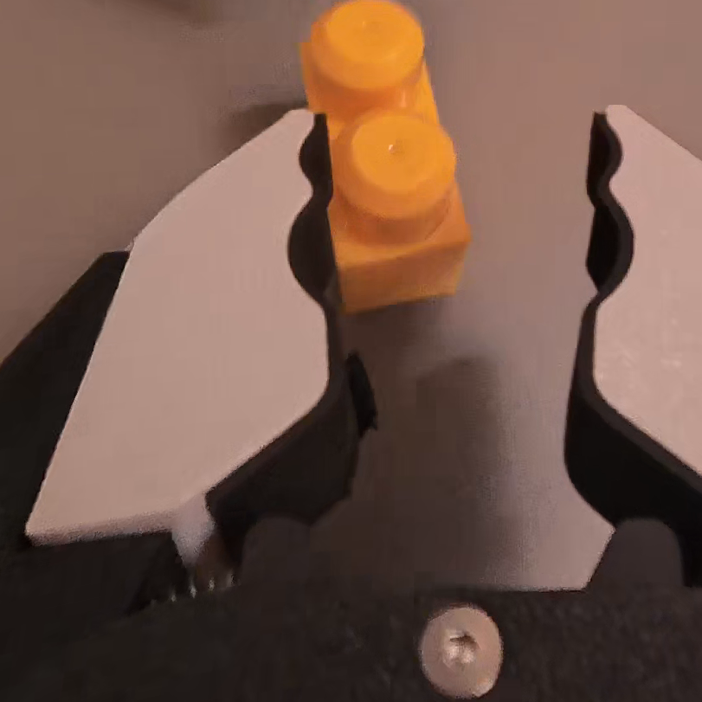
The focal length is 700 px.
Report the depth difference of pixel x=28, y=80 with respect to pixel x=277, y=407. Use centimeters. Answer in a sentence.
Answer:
Compared with pixel x=277, y=407, pixel x=28, y=80 is farther from the lens by 13.6 cm.
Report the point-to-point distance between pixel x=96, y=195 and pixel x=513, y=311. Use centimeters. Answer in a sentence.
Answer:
In the real scene, pixel x=96, y=195 and pixel x=513, y=311 are separated by 12.1 cm, point to point.
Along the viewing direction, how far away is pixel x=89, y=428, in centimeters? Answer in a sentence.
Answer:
The range from the camera to pixel x=89, y=428 is 7.9 cm.
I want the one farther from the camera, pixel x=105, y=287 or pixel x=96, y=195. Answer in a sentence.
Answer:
Of the two, pixel x=105, y=287 and pixel x=96, y=195, the farther is pixel x=96, y=195.
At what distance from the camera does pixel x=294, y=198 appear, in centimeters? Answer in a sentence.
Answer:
Along the camera's viewing axis, pixel x=294, y=198 is 10.1 cm out.
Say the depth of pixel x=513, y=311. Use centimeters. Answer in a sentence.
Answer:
The camera sees pixel x=513, y=311 at a depth of 19.2 cm.
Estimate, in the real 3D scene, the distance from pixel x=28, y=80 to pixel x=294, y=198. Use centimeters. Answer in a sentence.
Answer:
The vector from pixel x=28, y=80 to pixel x=294, y=198 has a length of 15.5 cm.
